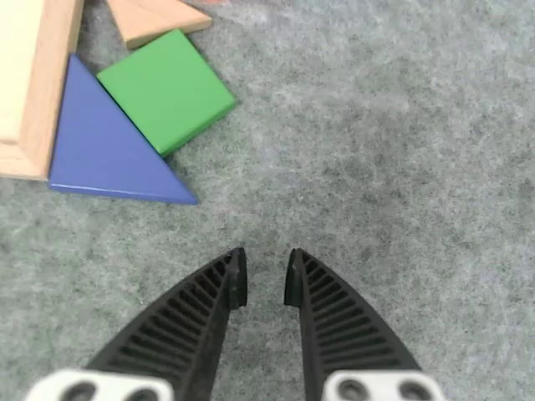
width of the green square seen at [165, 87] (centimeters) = 4
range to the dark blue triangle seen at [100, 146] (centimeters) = 13
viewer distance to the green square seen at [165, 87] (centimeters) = 14
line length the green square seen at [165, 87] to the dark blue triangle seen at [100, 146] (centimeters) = 3
